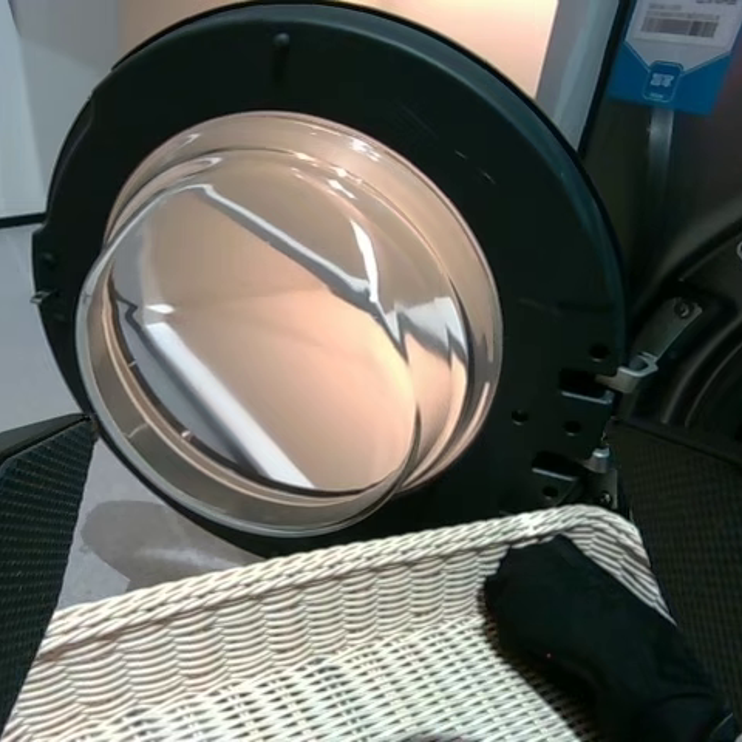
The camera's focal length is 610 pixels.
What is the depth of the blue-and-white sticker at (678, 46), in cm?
31.4
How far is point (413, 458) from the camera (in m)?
0.366
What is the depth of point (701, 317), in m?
0.340
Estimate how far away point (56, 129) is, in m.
1.272
